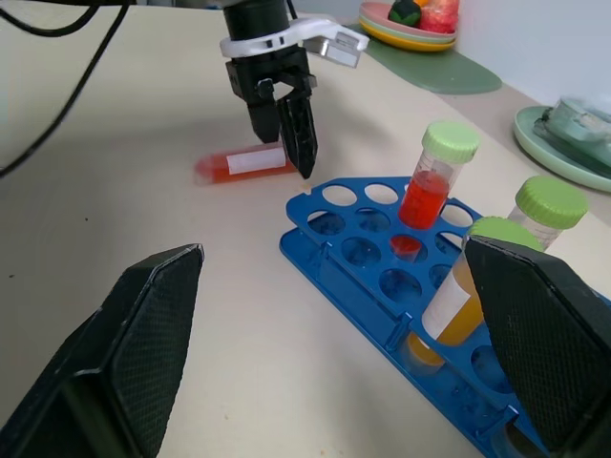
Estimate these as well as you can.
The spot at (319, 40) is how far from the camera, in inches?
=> about 11.9 inches
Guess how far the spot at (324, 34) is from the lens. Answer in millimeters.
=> about 295 millimeters
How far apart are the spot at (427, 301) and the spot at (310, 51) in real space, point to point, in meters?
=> about 0.217 meters
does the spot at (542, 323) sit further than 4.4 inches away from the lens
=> no
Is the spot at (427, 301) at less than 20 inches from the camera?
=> yes
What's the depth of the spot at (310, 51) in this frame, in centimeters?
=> about 31.1 centimeters
